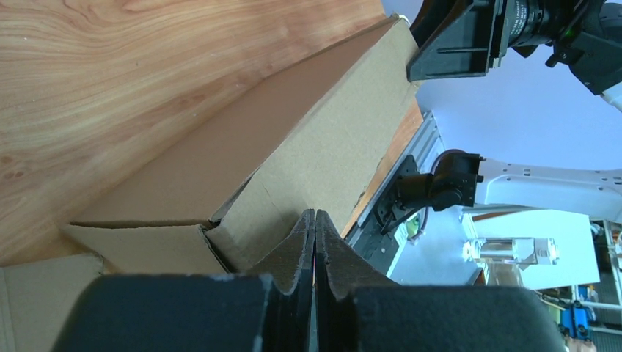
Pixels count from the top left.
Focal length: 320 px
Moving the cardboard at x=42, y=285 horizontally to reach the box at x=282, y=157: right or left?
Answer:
right
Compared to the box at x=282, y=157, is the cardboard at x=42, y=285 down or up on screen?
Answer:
down
